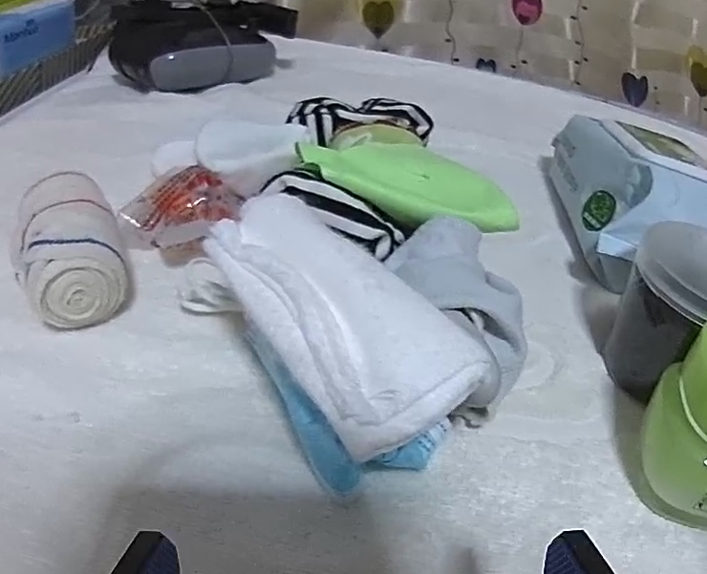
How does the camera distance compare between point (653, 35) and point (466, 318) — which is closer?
point (466, 318)

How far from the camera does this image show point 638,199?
0.860 ft

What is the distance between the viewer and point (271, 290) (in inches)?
6.87

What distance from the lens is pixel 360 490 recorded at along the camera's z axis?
0.579 feet

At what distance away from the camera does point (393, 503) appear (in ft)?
0.568

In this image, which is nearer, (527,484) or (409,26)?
(527,484)

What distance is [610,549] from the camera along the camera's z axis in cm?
16.3

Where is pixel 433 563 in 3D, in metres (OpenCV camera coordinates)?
(0.024, 0.080, 0.157)

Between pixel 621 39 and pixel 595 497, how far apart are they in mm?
706

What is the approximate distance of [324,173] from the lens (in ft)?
0.781

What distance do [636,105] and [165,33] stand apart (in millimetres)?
600

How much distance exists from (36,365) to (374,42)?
0.646 metres

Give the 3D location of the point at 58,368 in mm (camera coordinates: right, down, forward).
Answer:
(-114, 28, 207)

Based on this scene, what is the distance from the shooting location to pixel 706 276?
199 mm

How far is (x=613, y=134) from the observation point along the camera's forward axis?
0.308 m

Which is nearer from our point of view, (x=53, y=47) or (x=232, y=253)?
(x=232, y=253)

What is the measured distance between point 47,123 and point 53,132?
27mm
